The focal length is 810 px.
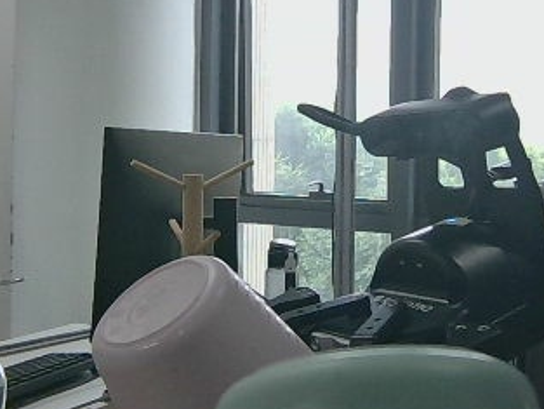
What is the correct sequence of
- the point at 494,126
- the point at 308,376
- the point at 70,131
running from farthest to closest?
1. the point at 70,131
2. the point at 494,126
3. the point at 308,376

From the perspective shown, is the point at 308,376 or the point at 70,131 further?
the point at 70,131

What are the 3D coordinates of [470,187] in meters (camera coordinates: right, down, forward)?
(0.101, -0.009, 0.406)

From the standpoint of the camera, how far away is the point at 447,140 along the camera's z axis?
1.255ft

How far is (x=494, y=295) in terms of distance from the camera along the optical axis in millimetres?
383

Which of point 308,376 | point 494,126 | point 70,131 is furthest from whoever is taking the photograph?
point 70,131

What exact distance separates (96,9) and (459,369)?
110.78 inches

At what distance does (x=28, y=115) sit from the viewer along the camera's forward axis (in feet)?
8.397

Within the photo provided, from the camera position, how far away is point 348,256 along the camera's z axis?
1531 millimetres

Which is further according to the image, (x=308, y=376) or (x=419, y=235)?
(x=419, y=235)

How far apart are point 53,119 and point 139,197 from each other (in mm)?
1488

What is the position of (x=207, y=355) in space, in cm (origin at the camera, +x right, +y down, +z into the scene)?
(-2.1, 5.0, 27.4)

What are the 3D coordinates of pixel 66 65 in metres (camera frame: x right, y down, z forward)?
(-0.669, -0.457, 2.681)

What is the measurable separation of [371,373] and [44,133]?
261.9cm

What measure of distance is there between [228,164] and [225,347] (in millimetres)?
1334

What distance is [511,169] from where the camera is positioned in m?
0.405

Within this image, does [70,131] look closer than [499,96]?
No

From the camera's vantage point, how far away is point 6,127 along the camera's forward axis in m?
2.512

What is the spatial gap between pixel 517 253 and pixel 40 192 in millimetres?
2390

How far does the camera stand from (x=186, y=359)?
0.889 ft

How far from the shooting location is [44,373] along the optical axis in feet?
4.715

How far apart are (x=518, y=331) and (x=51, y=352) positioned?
1.447m

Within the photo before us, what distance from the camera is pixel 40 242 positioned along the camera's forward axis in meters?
2.650
